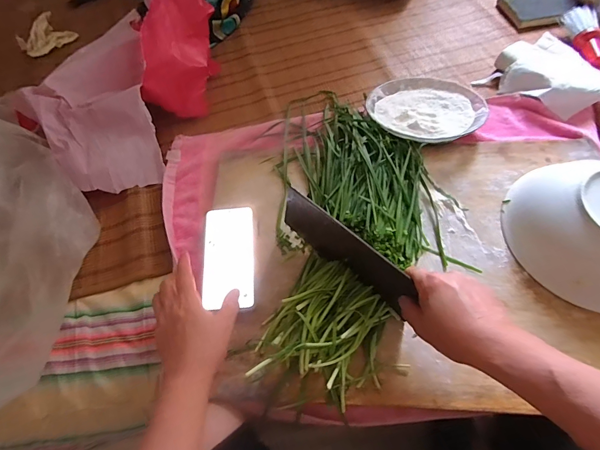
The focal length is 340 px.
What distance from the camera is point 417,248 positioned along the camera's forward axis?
0.47 m

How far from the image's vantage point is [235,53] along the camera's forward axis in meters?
0.73

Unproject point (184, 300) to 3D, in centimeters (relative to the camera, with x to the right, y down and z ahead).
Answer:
(-13.2, 8.5, 37.1)

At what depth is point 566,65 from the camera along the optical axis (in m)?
0.60

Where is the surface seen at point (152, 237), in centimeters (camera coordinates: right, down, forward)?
(-23.4, 1.9, 51.1)

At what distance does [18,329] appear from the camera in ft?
1.39

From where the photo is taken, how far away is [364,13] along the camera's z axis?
765 mm

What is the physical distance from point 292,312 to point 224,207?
0.676ft

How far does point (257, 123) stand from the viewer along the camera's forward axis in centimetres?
63.1

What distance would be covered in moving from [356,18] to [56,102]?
2.056 ft

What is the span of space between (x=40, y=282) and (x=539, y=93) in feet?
2.64

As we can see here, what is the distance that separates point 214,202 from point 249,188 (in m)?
0.06

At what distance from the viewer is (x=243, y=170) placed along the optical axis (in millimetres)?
550

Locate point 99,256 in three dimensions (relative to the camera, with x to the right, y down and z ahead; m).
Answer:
(-0.306, 0.048, 0.488)

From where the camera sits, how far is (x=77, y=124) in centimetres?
53.2

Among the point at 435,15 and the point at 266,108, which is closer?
the point at 266,108

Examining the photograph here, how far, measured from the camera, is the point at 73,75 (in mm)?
549

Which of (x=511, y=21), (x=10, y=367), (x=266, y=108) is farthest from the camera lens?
(x=511, y=21)

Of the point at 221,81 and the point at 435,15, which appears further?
the point at 435,15

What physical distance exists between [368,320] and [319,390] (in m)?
0.10

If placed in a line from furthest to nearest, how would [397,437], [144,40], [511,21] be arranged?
1. [397,437]
2. [511,21]
3. [144,40]

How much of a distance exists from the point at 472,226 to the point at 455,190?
59 millimetres

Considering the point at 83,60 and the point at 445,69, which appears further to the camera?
the point at 445,69
